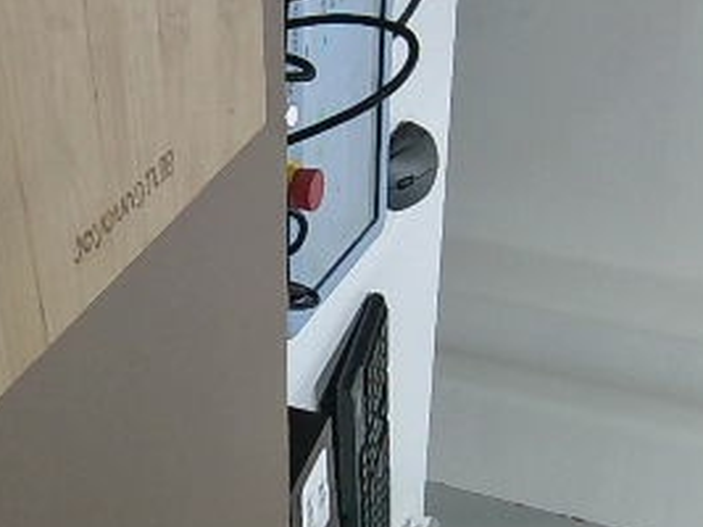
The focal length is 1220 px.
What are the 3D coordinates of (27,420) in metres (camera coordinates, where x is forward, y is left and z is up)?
(0.406, 0.110, -0.054)

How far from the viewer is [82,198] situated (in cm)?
38.2

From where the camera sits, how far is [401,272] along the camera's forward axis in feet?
4.114

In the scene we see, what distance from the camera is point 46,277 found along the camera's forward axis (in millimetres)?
370

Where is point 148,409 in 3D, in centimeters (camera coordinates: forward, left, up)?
(49.7, 8.4, -6.1)

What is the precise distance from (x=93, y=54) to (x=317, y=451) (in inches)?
21.19

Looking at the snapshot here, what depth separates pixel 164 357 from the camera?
19.75 inches

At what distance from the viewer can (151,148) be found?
0.421m

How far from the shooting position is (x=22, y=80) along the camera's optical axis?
338 mm

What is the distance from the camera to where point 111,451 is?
472 mm

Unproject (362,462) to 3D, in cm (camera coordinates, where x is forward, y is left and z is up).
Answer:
(113.1, -0.9, -18.5)

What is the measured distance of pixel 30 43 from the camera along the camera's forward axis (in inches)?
13.34

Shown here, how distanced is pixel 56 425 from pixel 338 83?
0.493m

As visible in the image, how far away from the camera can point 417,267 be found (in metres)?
1.310
